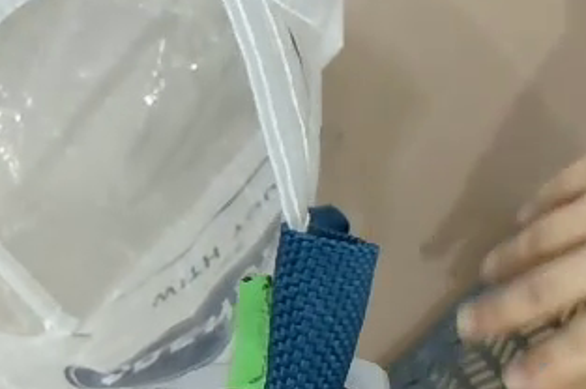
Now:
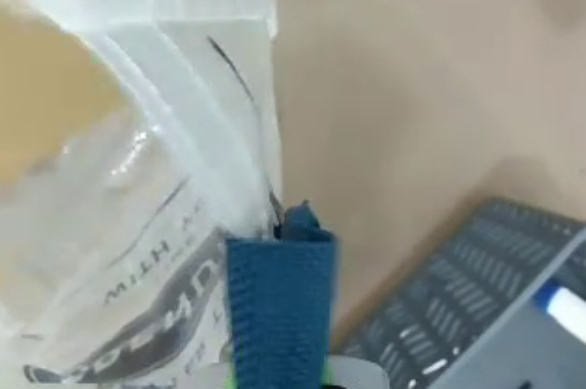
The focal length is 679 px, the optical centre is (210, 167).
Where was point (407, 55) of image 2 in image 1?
[464, 79]
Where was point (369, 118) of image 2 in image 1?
[426, 143]
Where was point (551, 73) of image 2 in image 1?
out of view
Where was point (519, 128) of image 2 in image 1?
[570, 152]
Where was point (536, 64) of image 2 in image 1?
out of view
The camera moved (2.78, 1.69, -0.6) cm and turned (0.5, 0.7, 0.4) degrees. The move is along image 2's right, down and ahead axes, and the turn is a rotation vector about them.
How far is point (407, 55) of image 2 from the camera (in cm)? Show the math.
Match in image 1: (464, 79)
Lens distortion: too large to triangulate
Estimated depth ≈ 38.5 cm
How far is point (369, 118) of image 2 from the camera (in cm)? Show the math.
Match in image 1: (426, 143)
Lens distortion: too large to triangulate
Estimated depth ≈ 39.0 cm
